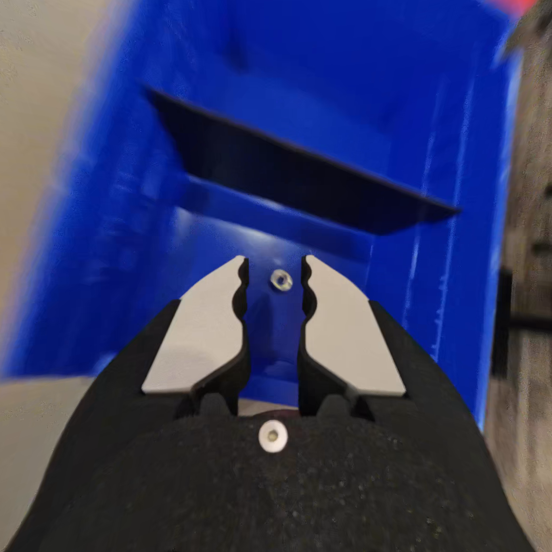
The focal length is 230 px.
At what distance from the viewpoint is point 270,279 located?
0.20m

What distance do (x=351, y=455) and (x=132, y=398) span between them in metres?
0.05

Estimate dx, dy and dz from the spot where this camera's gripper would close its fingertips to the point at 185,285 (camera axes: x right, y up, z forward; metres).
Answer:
(-0.073, -0.017, 0.045)

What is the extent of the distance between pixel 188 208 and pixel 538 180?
212.7 centimetres

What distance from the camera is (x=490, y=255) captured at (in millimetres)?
138

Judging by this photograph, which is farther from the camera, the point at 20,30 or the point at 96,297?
the point at 20,30

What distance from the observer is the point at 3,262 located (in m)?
0.16

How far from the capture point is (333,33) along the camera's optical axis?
18.6 cm

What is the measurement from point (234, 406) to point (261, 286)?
0.312 ft

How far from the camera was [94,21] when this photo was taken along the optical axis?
0.19 metres

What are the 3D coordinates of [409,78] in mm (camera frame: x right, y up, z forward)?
(119, 176, 206)

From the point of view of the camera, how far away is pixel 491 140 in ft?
0.50

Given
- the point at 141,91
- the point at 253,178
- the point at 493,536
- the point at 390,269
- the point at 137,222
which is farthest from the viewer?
the point at 390,269

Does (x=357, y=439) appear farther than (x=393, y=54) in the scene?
No

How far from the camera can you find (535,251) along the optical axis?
4.420ft

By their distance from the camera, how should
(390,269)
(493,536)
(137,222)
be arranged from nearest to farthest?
(493,536), (137,222), (390,269)

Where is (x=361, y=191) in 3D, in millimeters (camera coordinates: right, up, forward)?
(58, 57, 158)

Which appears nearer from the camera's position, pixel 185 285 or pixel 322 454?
pixel 322 454

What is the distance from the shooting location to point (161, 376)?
6.5cm

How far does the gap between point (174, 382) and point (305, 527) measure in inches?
1.69

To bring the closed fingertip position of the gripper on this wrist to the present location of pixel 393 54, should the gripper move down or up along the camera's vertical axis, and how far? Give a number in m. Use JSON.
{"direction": "up", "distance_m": 0.173}

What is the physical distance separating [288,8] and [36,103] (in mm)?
203

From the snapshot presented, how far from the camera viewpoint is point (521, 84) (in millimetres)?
1443

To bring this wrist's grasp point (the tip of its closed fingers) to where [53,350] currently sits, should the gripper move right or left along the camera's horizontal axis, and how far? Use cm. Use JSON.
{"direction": "left", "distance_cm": 9.2}

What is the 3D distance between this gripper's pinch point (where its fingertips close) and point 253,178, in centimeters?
7.2

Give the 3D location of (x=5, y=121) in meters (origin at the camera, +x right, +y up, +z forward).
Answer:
(-0.197, 0.113, 0.169)

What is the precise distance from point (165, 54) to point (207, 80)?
2.84 inches
